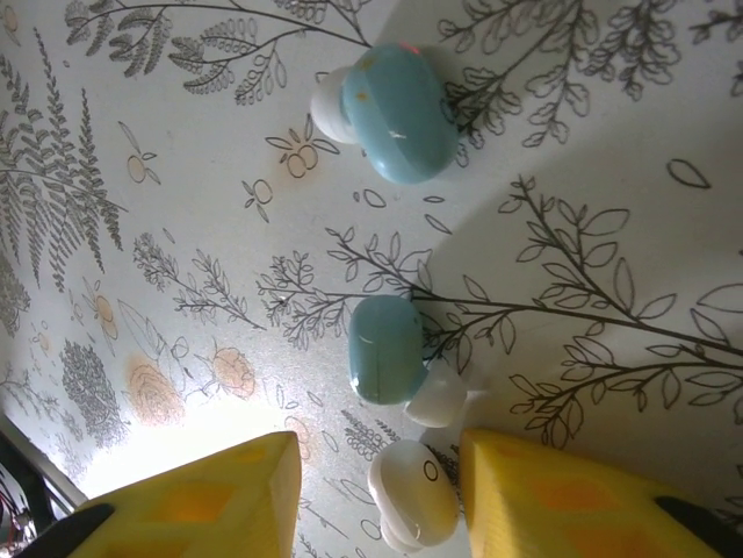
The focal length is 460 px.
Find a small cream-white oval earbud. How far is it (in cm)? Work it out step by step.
Location: (411, 488)
Opposite edges: (377, 504), (450, 483)
Apparent size = √((450 - 377)² + (504 - 483)²) = 76 px
Real size ≈ 1.6 cm
Distance from the camera = focal length · real size / apparent size = 460 · 1.6 / 76 = 9.7 cm
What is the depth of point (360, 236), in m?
0.09
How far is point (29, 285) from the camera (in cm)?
20.9
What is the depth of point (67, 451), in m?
0.25
